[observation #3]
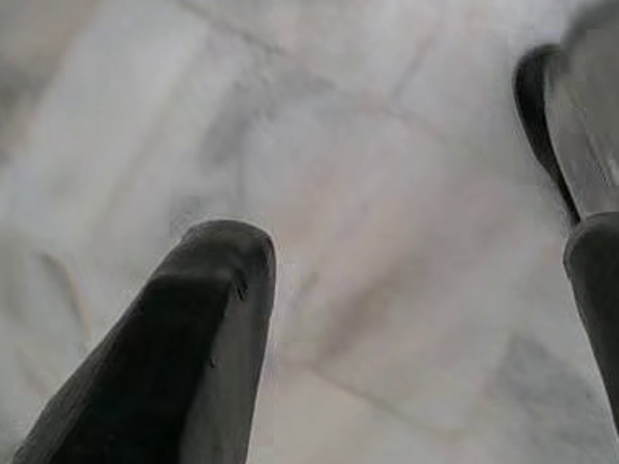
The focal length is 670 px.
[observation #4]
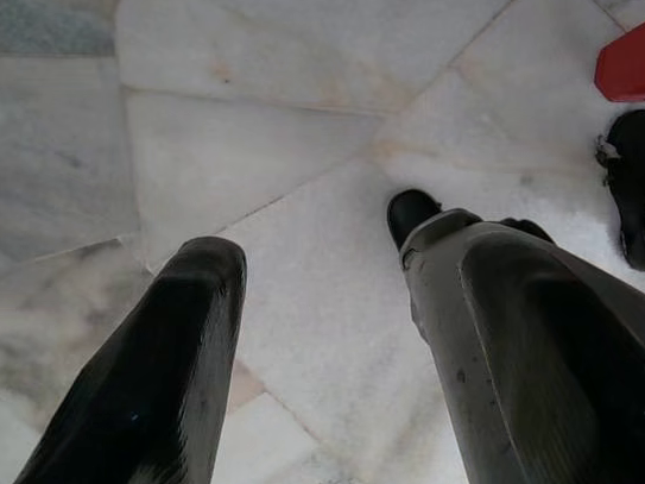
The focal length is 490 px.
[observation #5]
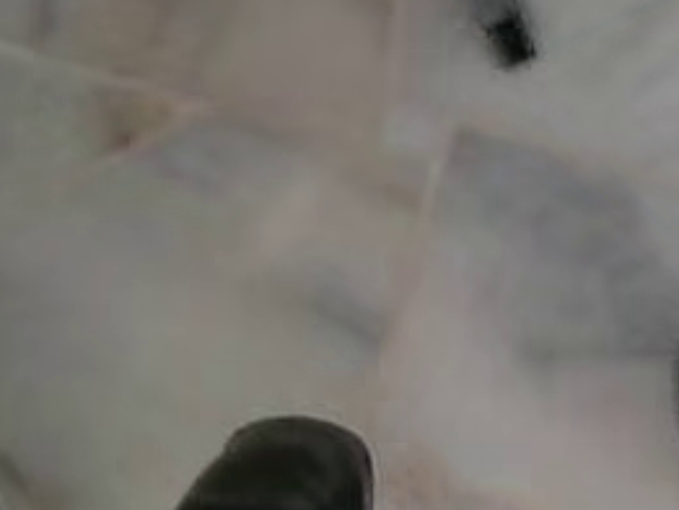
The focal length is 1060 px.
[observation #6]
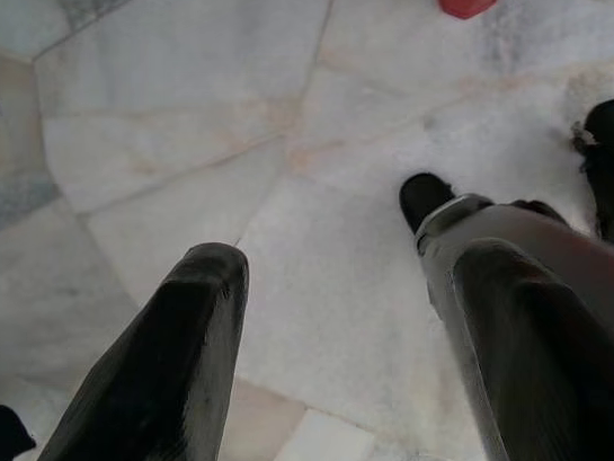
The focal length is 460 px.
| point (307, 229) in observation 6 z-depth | 24.9 inches |
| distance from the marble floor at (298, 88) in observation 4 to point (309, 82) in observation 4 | 0.6 inches |
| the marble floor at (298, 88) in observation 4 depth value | 23.4 inches |
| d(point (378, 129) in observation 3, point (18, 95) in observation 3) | 14.9 inches |
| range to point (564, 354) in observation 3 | 24.1 inches |
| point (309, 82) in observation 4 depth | 23.3 inches |
